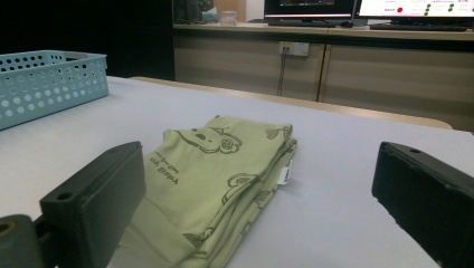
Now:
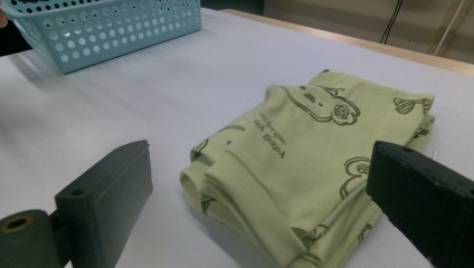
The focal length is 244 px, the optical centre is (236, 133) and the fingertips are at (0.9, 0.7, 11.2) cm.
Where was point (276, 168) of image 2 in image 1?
[170, 192]
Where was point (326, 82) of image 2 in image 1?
[216, 124]
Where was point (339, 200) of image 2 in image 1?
[221, 206]
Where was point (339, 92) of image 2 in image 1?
[224, 130]
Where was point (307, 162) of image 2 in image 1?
[198, 184]
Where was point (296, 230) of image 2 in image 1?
[187, 235]
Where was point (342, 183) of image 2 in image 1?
[224, 194]
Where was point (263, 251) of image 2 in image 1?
[158, 258]
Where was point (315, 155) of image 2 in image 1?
[205, 178]
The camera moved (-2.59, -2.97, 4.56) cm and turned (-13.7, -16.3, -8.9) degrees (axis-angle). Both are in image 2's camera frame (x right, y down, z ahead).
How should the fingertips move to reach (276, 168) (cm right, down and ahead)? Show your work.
In image 1: (170, 192)
Lens distortion: small
With the camera's turn undone = (170, 192) rotated by (13.7, 16.3, 8.9) degrees = (238, 126)
Shift in y = 126 - 168 = -42 px
Pixels from centre = 126 - 133 = -7 px
Depth = (focal length * move down - pixels from centre * move ahead) / shift = (244 * (-2.97) - (-7) * 4.56) / (-42) = (-724.68 - (-31.92)) / (-42) = -692.76 / (-42) = 16.5 cm
Right of the camera = (x - centre x) * depth / focal length = (276 - 236) * 16.5 / 244 = 2.7 cm
Down from the camera = (y - centre y) * depth / focal length = (168 - 133) * 16.5 / 244 = 2.4 cm
From the fingertips = (right, down, depth) - fingertips = (2.7, 2.4, 16.5) - (0.9, 0.7, 11.2) = (1.8, 1.7, 5.3) cm
Between the fingers? no
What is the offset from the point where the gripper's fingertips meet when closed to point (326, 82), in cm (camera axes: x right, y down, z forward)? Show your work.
In image 1: (216, 124)
Lens distortion: small
With the camera's turn undone = (216, 124) rotated by (13.7, 16.3, 8.9) degrees = (293, 65)
Shift in x = 293 - 326 = -33 px
Pixels from centre = 293 - 236 = 57 px
Depth = (focal length * move right - pixels from centre * move ahead) / shift = (244 * (-2.59) - 57 * 4.56) / (-33) = (-631.96 - 259.92) / (-33) = -891.88 / (-33) = 27.0 cm
Right of the camera ~ 10.1 cm
Down from the camera ~ -5.7 cm
From the fingertips = (right, down, depth) - fingertips = (10.1, -5.7, 27.0) - (0.9, 0.7, 11.2) = (9.2, -6.4, 15.8) cm
Between the fingers? no
